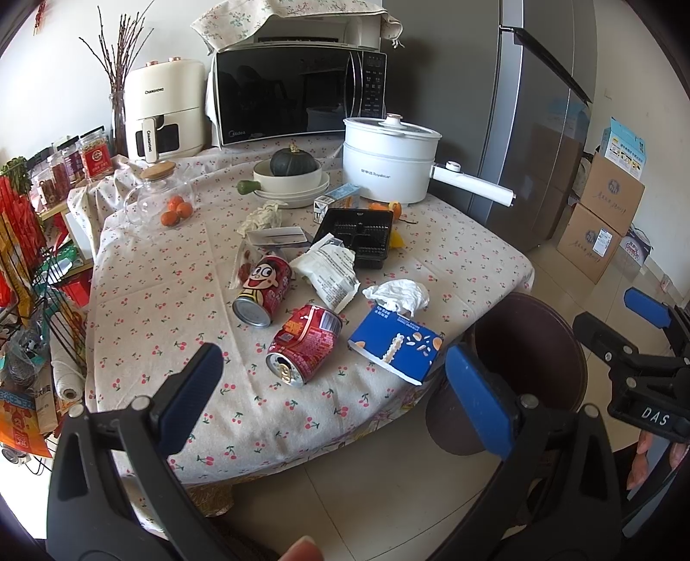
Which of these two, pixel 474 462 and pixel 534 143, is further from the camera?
pixel 534 143

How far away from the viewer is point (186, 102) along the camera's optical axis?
1.649 feet

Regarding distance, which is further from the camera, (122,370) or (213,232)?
(213,232)

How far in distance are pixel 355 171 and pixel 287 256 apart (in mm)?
267

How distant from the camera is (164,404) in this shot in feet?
0.21

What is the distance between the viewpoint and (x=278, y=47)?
1.438 ft

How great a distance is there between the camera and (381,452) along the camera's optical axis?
447 millimetres

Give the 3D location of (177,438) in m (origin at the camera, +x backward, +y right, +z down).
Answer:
(-0.063, -0.051, 0.054)

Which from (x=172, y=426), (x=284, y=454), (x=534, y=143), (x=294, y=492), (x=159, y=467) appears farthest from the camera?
(x=534, y=143)

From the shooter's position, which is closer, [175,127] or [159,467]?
[159,467]

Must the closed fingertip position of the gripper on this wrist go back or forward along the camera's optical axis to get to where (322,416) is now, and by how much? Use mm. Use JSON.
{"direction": "forward", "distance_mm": 114}

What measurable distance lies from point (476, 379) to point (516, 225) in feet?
2.99

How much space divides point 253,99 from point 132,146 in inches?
14.39

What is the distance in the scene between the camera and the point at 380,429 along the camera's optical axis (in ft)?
1.59

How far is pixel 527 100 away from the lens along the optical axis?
41.9 cm

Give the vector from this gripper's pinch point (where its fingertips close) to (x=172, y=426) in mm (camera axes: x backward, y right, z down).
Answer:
(69, -50, 14)

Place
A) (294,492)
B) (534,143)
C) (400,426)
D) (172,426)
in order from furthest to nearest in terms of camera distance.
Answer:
(534,143) > (400,426) > (294,492) > (172,426)

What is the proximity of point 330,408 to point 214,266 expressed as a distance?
0.926 ft

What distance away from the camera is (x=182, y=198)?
54.2 centimetres

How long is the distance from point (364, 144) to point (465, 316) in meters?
0.39

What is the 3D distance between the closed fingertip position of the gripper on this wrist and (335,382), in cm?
15.2

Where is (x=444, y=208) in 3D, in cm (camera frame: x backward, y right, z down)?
(-59.8, 27.2, -15.5)

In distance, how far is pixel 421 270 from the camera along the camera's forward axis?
39.9 centimetres

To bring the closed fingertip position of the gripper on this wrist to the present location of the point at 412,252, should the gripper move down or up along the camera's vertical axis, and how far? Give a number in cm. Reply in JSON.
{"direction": "up", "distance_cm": 6.8}

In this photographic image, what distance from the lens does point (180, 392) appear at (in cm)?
7.1

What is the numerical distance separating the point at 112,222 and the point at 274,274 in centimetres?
52.1

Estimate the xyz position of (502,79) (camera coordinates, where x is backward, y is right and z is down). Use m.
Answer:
(-0.416, 0.411, -0.466)
